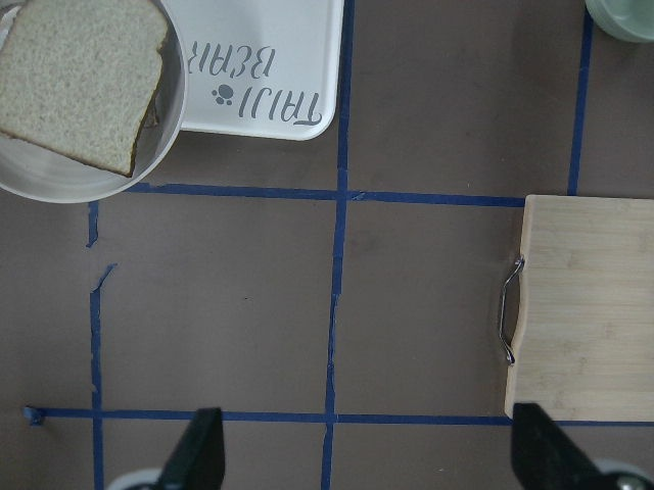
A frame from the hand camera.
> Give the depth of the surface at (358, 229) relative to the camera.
482 millimetres
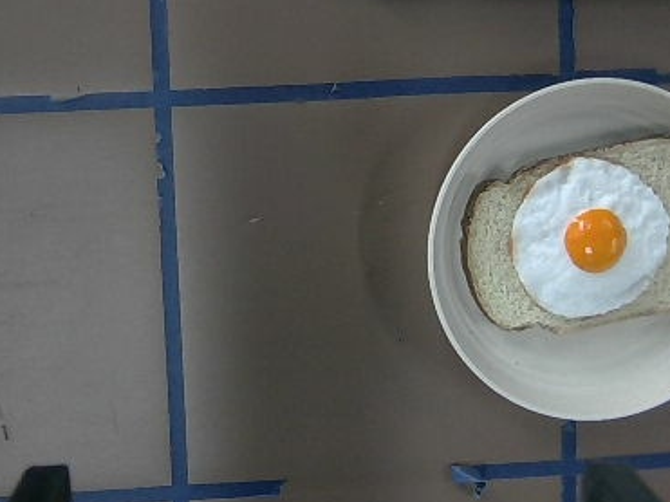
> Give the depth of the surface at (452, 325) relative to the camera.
491 millimetres
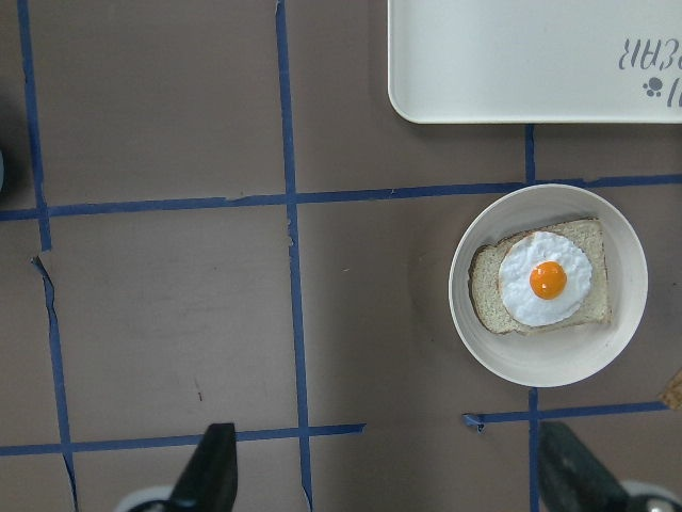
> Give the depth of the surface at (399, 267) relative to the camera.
498 millimetres
